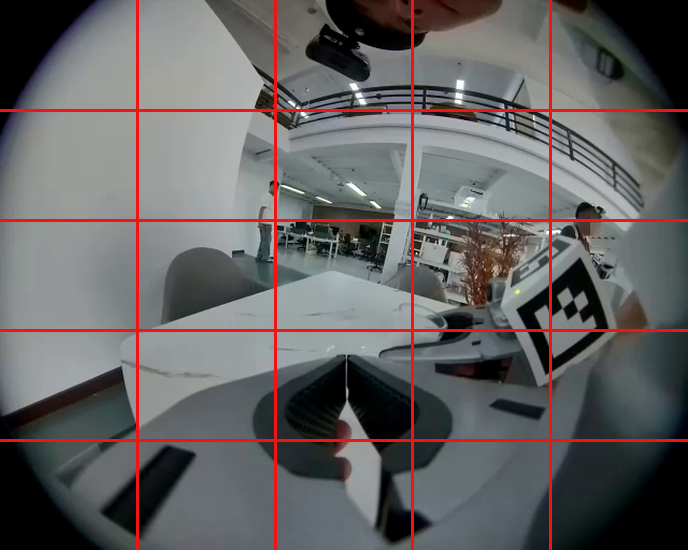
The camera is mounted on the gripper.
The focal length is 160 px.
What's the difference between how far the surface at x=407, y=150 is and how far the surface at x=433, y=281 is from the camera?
by 0.98 m

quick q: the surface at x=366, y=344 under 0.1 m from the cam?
No.

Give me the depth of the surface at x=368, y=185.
The depth is 4.60 m.

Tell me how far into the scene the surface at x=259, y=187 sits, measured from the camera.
I'd say 3.69 m.

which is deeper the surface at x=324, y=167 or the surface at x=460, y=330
The surface at x=324, y=167.

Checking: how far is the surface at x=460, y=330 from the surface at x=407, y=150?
Roughly 2.62 m.

